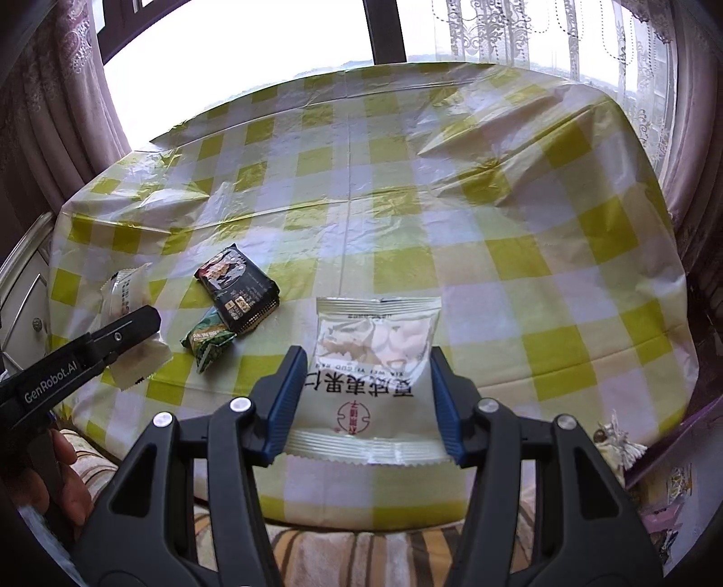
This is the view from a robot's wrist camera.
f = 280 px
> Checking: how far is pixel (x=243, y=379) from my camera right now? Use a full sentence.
Along the camera's viewing axis, pixel (x=243, y=379) is 19.7 centimeters out.
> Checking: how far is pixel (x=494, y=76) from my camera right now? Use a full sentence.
Along the camera's viewing axis, pixel (x=494, y=76) is 35.1 centimeters out.
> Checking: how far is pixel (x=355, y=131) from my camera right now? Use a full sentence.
Along the camera's viewing axis, pixel (x=355, y=131) is 40.0 centimeters out.
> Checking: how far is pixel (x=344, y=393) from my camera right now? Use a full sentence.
Along the camera's viewing axis, pixel (x=344, y=393) is 10.1 centimeters out.
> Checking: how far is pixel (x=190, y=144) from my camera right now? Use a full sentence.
Along the camera's viewing axis, pixel (x=190, y=144) is 45.3 centimeters out.
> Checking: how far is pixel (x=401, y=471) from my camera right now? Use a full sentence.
Along the camera's viewing axis, pixel (x=401, y=471) is 13.8 centimeters out.
